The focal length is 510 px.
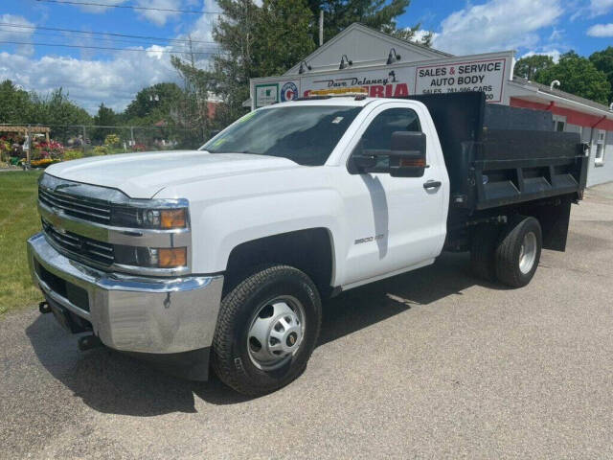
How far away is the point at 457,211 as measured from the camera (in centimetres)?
516

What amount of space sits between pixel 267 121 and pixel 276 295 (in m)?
2.01

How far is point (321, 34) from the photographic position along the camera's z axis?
2333cm

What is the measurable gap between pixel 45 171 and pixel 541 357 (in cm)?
417

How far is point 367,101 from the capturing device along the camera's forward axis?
4398mm

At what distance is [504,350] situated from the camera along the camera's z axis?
433 cm

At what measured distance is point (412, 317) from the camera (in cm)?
506

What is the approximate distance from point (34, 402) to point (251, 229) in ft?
6.04

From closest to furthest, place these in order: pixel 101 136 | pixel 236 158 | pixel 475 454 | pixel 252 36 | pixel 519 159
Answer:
1. pixel 475 454
2. pixel 236 158
3. pixel 519 159
4. pixel 252 36
5. pixel 101 136

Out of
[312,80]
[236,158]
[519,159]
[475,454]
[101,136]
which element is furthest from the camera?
[101,136]

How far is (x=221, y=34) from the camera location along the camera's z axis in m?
22.3

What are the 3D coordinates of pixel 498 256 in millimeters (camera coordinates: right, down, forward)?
(2212, 303, 5922)

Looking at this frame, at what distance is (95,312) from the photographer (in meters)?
2.90

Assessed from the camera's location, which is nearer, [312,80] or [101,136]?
[312,80]

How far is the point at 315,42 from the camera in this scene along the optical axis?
27.5 metres

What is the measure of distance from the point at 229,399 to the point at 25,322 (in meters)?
2.40

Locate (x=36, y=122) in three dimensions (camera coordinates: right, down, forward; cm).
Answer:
(-1875, -749, 3575)

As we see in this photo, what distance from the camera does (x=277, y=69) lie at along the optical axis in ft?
71.2

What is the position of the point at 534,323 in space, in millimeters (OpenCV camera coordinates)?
(2215, 905, 4984)

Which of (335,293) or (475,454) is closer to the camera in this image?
(475,454)

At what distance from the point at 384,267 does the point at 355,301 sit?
1376mm

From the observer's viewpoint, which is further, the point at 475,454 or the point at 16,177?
the point at 16,177

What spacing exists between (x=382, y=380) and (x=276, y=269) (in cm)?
118
